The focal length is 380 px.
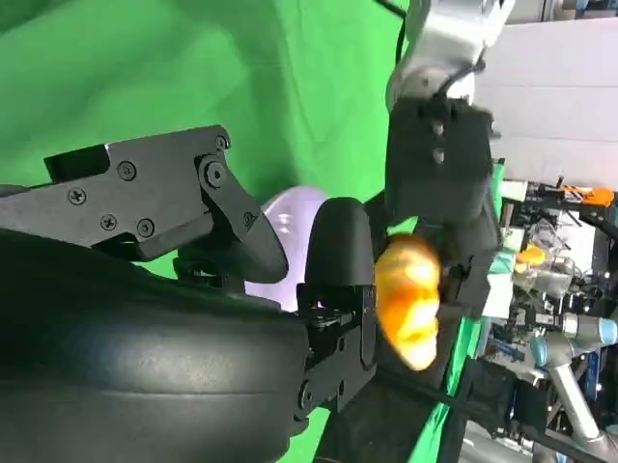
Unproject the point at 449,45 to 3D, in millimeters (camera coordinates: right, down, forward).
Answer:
(81, -106, 216)

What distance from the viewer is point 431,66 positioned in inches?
8.88

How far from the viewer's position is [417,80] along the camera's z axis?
22.9 cm

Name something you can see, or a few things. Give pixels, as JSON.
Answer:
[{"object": "roll", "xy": [407, 300]}]

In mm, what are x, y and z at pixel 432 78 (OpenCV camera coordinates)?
(74, -92, 227)

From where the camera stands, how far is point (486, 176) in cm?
19.4

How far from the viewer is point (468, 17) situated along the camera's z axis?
209 millimetres

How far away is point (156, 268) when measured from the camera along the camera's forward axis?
0.743 feet

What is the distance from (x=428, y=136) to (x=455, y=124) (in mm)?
17

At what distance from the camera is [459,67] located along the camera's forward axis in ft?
0.73

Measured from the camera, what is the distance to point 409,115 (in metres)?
0.21

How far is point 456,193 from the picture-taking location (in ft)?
0.65
